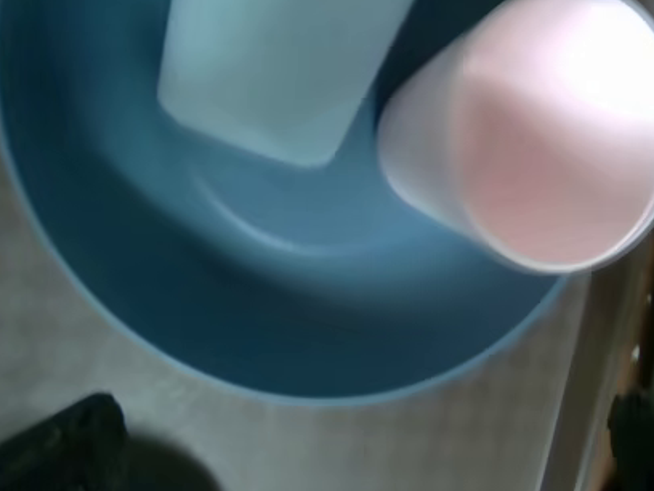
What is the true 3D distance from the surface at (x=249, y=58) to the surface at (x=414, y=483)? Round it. The surface at (x=414, y=483) lies at a distance from the surface at (x=249, y=58) of about 8 inches.
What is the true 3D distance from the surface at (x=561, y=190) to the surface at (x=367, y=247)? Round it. The surface at (x=367, y=247) lies at a distance from the surface at (x=561, y=190) of about 4 inches.
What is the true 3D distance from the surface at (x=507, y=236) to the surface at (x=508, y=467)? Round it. The surface at (x=508, y=467) lies at a distance from the surface at (x=507, y=236) of about 7 inches.
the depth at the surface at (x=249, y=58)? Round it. From the lens, the surface at (x=249, y=58) is about 5 inches away.
